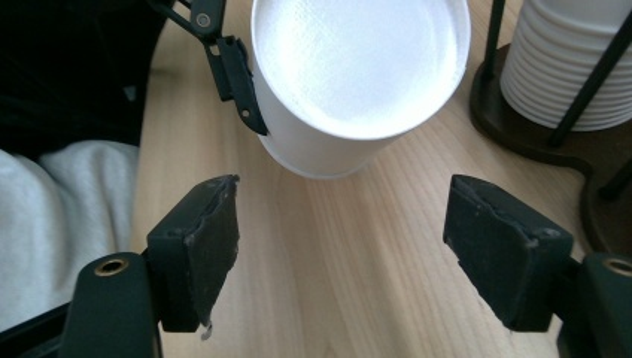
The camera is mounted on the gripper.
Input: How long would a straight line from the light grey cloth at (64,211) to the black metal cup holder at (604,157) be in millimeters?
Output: The distance of the light grey cloth at (64,211) from the black metal cup holder at (604,157) is about 344 mm.
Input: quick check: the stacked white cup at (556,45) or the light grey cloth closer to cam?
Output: Looking at the stacked white cup at (556,45) and the light grey cloth, what sits nearer the lens is the stacked white cup.
